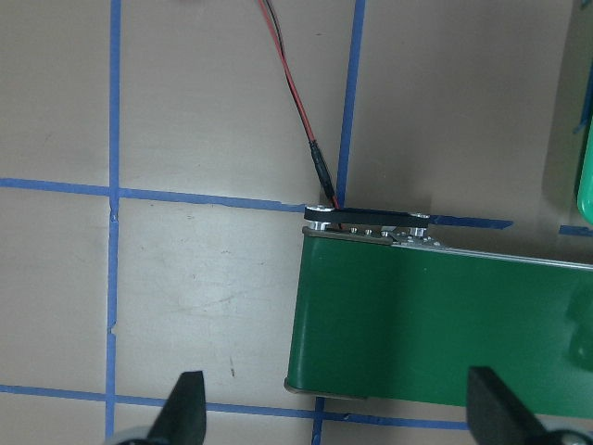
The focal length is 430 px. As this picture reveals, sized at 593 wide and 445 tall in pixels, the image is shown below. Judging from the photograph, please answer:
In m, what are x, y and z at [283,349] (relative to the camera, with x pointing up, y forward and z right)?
(-0.140, 0.482, -0.018)

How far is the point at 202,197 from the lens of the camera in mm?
454

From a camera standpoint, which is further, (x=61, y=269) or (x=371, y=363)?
(x=61, y=269)

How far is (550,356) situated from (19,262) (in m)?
0.554

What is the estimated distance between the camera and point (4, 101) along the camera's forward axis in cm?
44.0

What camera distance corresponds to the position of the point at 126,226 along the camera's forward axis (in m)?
0.460

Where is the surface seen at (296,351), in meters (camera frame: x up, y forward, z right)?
(-0.121, 0.408, -0.003)

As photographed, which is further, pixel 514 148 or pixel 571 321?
pixel 514 148

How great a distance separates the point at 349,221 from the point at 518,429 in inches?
11.33

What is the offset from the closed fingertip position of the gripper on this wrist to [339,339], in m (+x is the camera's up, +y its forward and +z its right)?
(-0.051, 0.243, 0.026)

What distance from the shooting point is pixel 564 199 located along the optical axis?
1.488 feet

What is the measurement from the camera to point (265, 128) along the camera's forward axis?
1.453ft

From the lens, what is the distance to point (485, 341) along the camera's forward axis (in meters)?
0.406

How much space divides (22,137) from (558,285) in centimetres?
55.0

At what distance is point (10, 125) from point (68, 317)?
213 millimetres

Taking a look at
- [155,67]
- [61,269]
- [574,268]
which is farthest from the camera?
[61,269]

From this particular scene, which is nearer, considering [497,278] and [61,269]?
[497,278]

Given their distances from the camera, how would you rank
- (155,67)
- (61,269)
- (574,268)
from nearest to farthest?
(574,268)
(155,67)
(61,269)

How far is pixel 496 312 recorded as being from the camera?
1.318 feet

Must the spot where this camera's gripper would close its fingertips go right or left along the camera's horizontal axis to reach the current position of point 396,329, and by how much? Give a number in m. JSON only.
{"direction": "right", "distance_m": 0.078}

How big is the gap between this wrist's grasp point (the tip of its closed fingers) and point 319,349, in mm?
252

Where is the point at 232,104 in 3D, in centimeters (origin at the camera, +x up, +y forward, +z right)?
(12.3, 43.9, -6.8)

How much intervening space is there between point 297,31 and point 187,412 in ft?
1.286

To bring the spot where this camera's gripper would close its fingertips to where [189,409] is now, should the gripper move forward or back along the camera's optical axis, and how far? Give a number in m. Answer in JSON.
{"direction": "back", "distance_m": 0.034}

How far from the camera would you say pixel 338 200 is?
453 millimetres

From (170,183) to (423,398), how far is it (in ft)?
1.092

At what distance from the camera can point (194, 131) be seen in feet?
1.456
